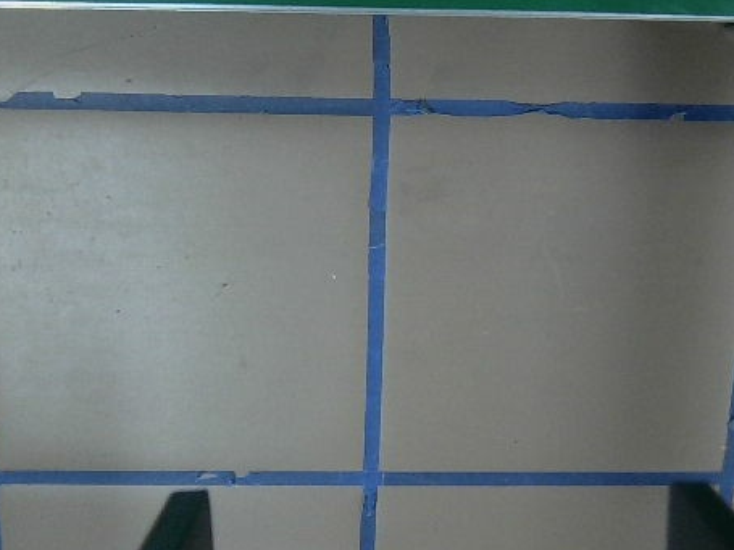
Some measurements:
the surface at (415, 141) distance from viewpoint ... 44.7 cm
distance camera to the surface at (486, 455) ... 50.2 cm
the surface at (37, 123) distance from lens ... 44.2 cm
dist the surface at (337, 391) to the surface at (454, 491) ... 10.6 cm
